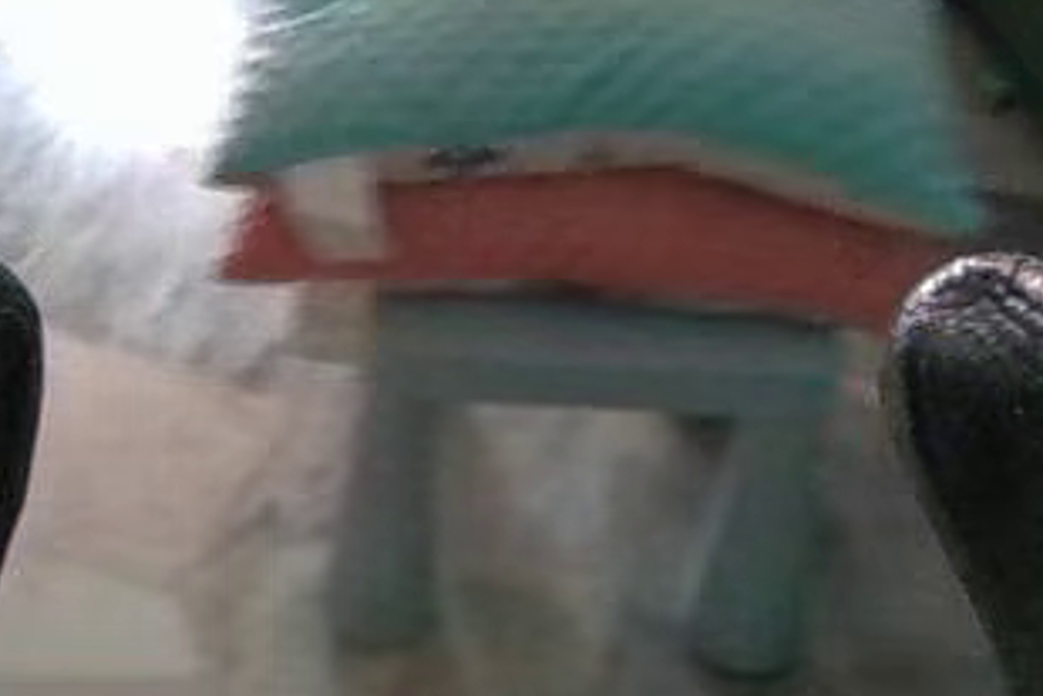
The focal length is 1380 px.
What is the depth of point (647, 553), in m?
1.07
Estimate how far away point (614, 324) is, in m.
0.84
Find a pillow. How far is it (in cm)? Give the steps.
Location: (455, 48)
Edge pixels: (255, 43), (950, 92)
Size in pixels = √((950 − 255)² + (92 − 43)²) = 697 px
Actual size ≈ 41.5 cm
Depth = focal length × actual size / size in pixels = 1380 × 41.5 / 697 = 82.2 cm
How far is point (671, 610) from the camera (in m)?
1.03
